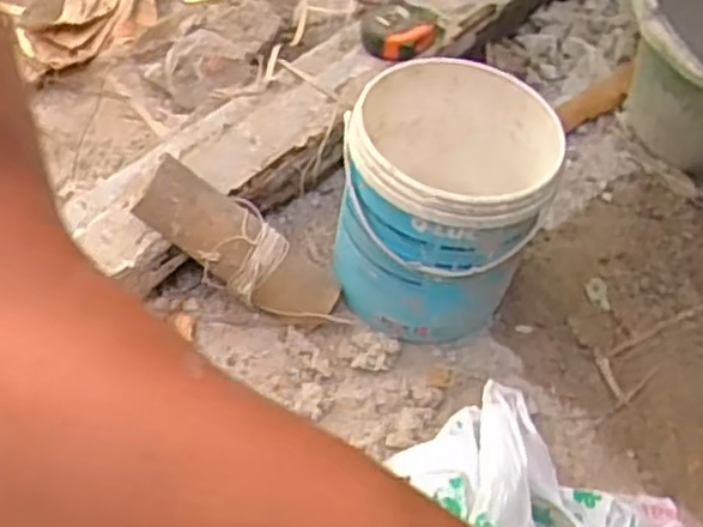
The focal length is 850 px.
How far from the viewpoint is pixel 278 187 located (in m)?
0.817

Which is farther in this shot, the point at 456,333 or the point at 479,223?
the point at 456,333

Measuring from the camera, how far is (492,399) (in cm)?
66.6

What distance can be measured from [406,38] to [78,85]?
0.368 metres

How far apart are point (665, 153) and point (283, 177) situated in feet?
1.347

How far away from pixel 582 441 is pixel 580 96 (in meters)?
0.430

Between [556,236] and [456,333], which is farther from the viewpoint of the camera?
[556,236]

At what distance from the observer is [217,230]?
732 millimetres

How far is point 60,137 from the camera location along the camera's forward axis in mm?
913

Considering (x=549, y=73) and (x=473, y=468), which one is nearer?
(x=473, y=468)

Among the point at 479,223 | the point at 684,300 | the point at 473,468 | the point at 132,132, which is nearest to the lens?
the point at 473,468

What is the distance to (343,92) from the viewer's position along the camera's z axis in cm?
85.2

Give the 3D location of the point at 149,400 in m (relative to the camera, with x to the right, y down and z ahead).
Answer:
(-0.029, 0.020, 0.124)

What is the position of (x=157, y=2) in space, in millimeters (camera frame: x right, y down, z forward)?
(-237, -318, 1042)

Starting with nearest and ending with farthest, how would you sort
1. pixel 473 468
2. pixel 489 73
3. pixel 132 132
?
pixel 473 468 < pixel 489 73 < pixel 132 132

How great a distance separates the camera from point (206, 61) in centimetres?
96.0

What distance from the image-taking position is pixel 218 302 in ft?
2.569

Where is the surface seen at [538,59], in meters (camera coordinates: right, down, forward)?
(0.218, -0.238, 0.996)

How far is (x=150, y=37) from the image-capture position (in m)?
0.996

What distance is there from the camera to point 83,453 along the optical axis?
0.119 metres

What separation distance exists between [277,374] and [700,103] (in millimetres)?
467

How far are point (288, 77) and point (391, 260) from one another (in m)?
0.272

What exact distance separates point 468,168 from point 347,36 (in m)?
0.230
